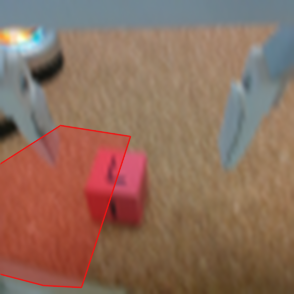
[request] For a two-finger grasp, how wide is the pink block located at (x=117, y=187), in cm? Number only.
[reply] 3.5
